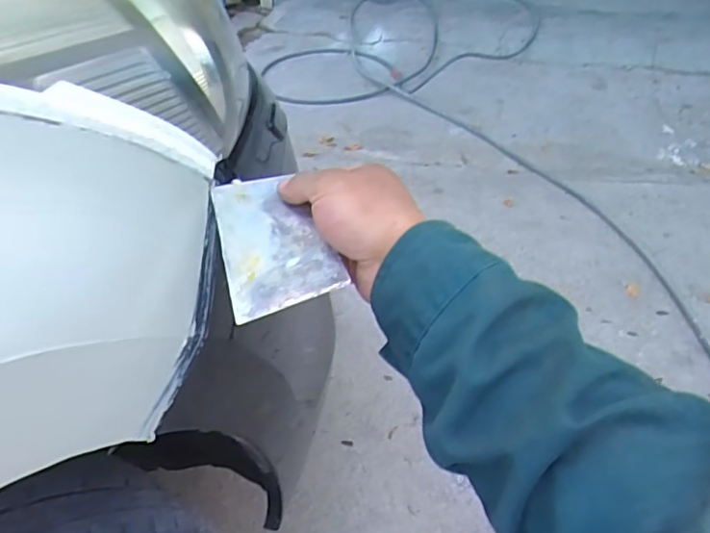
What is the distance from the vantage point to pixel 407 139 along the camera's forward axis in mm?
1856

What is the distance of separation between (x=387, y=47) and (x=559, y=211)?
4.380 ft

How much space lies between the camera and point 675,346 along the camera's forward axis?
1.080 metres

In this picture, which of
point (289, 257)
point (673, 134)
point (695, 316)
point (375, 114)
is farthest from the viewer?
point (375, 114)

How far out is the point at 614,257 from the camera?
1.310m

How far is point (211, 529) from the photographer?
1.567 ft

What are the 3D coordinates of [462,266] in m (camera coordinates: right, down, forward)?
(0.058, 0.000, 0.300)

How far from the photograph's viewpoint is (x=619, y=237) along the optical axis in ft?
4.534

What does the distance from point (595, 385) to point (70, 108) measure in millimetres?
324

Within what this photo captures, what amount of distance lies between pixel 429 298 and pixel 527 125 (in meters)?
1.763

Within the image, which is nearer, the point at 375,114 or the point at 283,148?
the point at 283,148

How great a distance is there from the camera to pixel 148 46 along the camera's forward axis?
14.90 inches

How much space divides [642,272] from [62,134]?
4.138 ft

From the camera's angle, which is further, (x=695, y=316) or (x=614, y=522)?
(x=695, y=316)

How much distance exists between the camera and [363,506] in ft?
2.992

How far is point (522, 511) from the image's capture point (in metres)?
0.264

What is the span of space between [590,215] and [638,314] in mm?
388

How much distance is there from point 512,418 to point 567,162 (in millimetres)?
1596

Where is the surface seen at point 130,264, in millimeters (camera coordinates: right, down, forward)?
(-141, -2, 349)

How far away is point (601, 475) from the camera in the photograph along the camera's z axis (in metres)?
0.243

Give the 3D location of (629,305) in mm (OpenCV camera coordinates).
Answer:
(589, 84, 1189)

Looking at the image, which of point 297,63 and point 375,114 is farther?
point 297,63

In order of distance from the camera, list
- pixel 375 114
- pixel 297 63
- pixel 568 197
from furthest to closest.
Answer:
1. pixel 297 63
2. pixel 375 114
3. pixel 568 197
